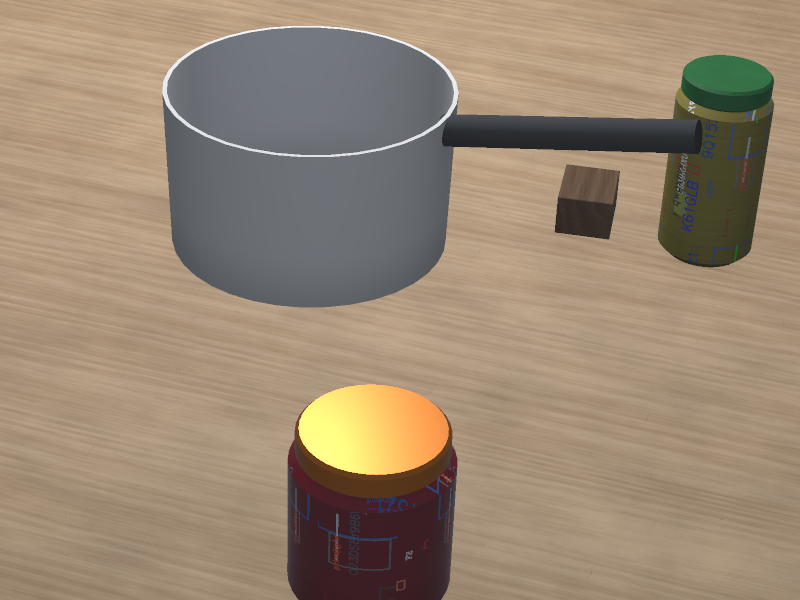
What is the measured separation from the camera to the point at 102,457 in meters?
1.08

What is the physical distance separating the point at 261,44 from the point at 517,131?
23.1 cm

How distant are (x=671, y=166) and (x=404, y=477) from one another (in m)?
0.43

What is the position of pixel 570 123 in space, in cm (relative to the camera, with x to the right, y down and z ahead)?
(11.0, -11.3, 118.0)

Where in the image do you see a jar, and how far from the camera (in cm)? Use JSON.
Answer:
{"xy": [371, 497], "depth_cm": 91.5}

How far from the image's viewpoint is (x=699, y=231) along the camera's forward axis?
126.5 centimetres

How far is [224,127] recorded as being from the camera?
4.384 ft

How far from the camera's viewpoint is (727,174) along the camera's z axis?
4.063ft

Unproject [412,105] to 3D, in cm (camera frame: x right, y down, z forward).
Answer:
(0.9, -14.0, 132.1)

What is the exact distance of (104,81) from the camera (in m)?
1.50

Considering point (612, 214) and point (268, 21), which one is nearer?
point (612, 214)

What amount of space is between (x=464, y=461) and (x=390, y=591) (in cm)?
15.9

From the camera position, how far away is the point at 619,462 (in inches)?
43.04

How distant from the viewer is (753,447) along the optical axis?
111.0cm

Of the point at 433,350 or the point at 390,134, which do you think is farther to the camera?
the point at 390,134

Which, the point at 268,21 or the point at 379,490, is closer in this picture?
the point at 379,490

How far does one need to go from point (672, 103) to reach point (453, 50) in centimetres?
19.8

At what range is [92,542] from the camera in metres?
1.01

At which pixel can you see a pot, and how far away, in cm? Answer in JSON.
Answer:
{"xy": [337, 200], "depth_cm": 117.9}
